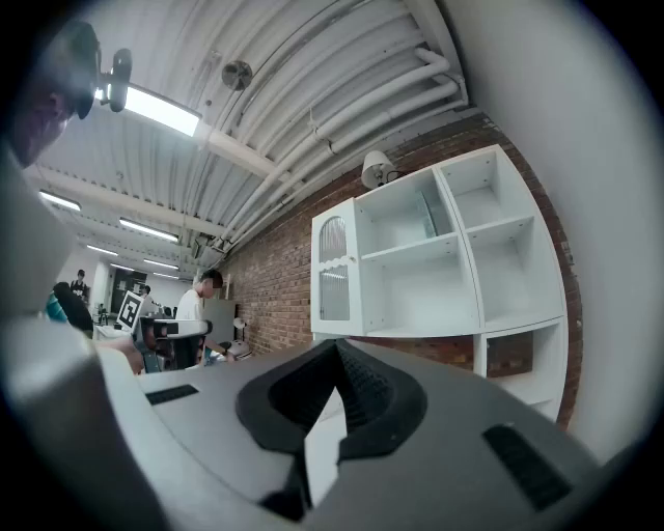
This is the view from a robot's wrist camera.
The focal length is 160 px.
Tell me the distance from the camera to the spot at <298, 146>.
Approx. 102.1 cm
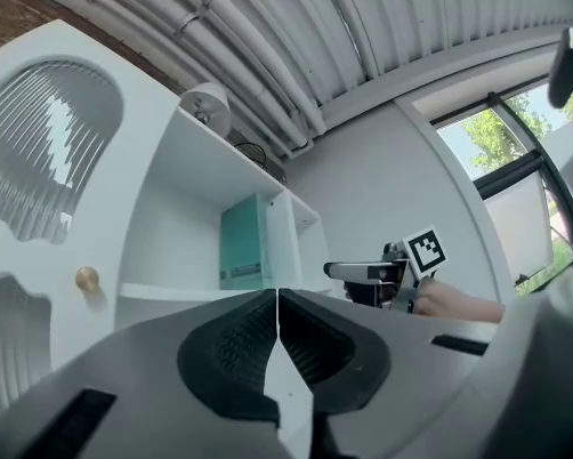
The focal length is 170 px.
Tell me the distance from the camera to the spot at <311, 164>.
Approx. 129.2 cm
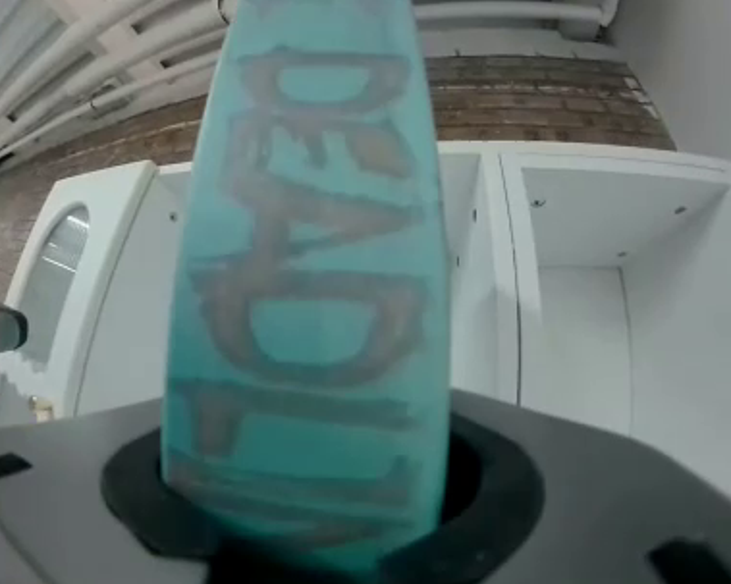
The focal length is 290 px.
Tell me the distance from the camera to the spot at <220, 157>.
Approx. 5.7 cm
